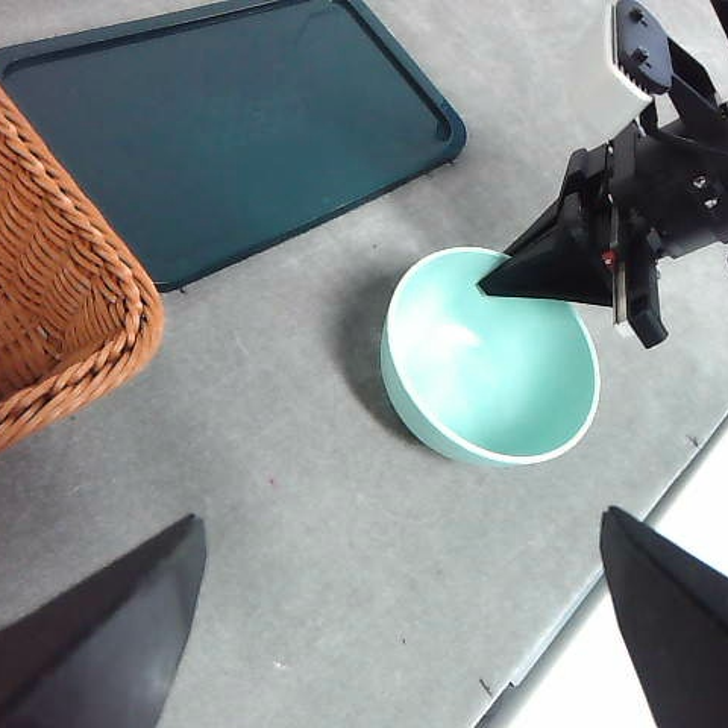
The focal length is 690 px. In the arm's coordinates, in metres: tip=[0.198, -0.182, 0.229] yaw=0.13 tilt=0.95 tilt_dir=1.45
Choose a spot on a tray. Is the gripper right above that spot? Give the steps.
Tray: pixel (220, 129)
Spot straight below the gripper: (244, 681)
Offset right in the image ≈ -0.053 m
Offset up in the image ≈ 0.291 m
Image right, in the arm's axes = (cos(yaw), sin(yaw)) = (cos(0.13), sin(0.13)) = (0.992, 0.130)
Image up, in the arm's axes = (-sin(yaw), cos(yaw)) = (-0.130, 0.992)
Move = offset right · image right + offset up · image up = -0.053 · (0.992, 0.130) + 0.291 · (-0.130, 0.992) = (-0.090, 0.282) m
Target = tip + move = (0.198, -0.182) + (-0.090, 0.282) = (0.108, 0.100) m
Distance to move = √((-0.090)² + 0.282²) = 0.296 m
Lined up (within 0.02 m)? 0.296 ≥ 0.02, so no
